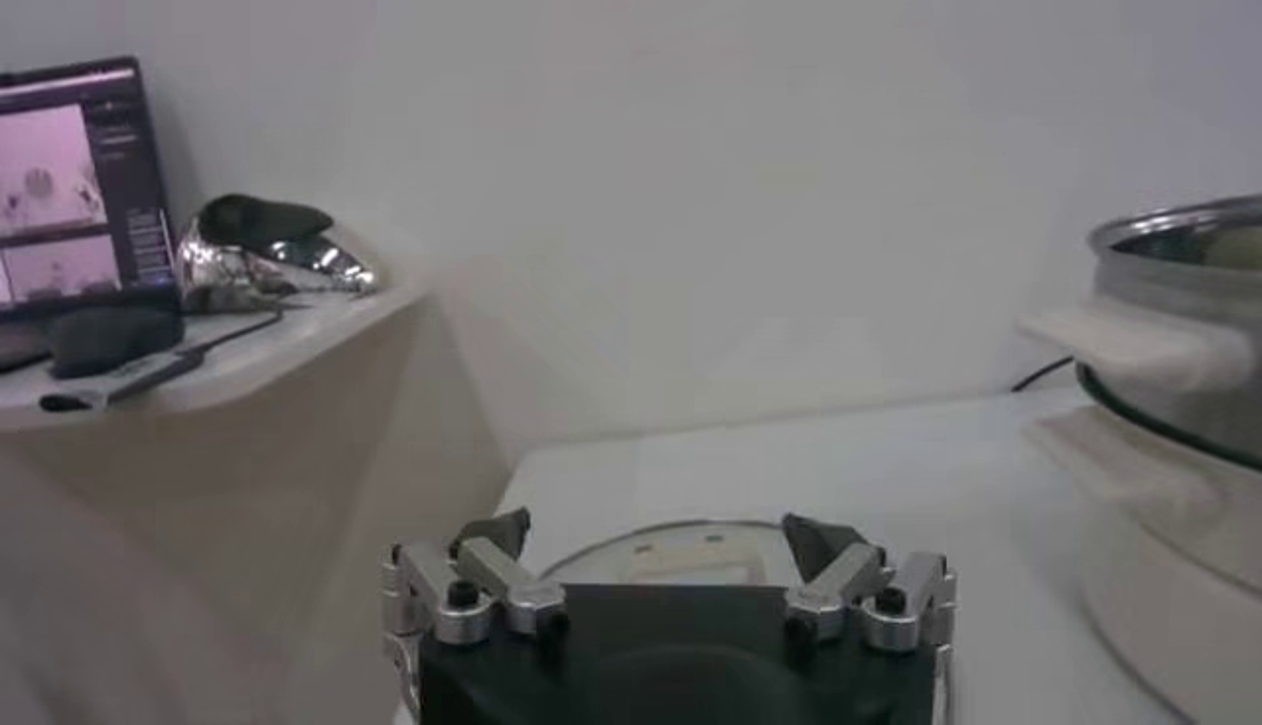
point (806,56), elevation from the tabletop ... 36 cm.
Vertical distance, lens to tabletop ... 30 cm.
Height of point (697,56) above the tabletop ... 37 cm.
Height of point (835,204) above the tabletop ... 22 cm.
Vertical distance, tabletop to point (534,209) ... 25 cm.
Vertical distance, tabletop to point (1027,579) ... 0 cm.
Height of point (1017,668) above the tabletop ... 0 cm.
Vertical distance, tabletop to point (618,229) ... 22 cm.
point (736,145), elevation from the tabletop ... 29 cm.
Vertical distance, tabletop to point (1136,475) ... 13 cm.
